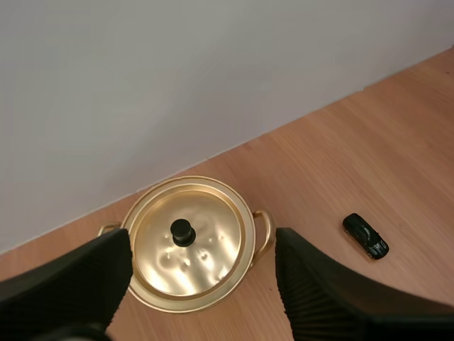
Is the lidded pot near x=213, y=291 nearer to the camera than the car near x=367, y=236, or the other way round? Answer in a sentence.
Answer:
Between the car near x=367, y=236 and the lidded pot near x=213, y=291, the one more in the foreground is the lidded pot.
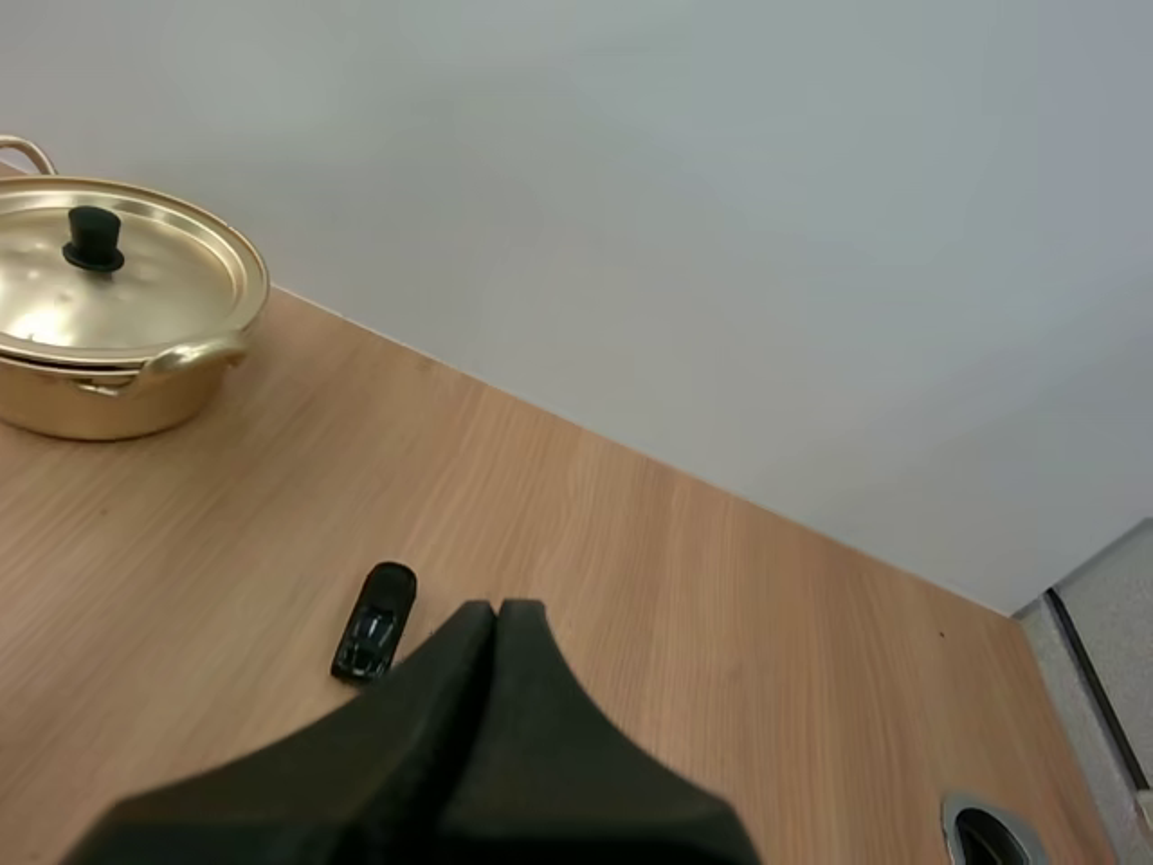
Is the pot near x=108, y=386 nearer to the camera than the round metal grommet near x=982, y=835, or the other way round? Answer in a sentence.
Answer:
Between the round metal grommet near x=982, y=835 and the pot near x=108, y=386, the one more in the foreground is the pot.
